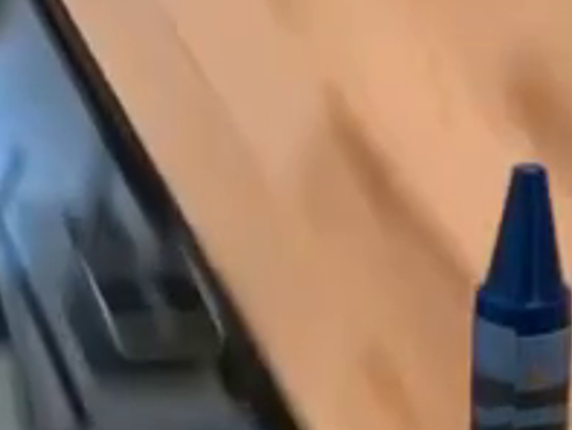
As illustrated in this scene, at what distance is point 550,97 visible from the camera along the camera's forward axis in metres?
0.26

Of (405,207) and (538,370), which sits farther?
(405,207)

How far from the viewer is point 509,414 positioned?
7.5cm

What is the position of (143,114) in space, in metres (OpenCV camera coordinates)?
(-0.060, -0.043, 0.437)

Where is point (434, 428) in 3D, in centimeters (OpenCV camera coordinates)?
(4.6, 6.7, 28.7)

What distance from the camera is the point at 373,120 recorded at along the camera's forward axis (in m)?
0.32

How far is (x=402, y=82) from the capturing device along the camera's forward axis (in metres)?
0.31

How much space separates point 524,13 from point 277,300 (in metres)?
0.14

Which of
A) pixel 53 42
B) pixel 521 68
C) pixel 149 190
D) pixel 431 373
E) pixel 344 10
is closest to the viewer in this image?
pixel 521 68

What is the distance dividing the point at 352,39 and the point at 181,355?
0.13 m

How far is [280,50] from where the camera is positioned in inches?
14.14

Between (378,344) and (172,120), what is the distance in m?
0.15

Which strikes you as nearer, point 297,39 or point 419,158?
point 419,158

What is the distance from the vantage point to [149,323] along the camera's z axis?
0.35 meters

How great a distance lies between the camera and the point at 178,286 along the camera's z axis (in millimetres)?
375

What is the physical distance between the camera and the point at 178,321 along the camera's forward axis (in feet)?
1.18

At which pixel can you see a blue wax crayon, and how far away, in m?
[518,355], 0.074 m
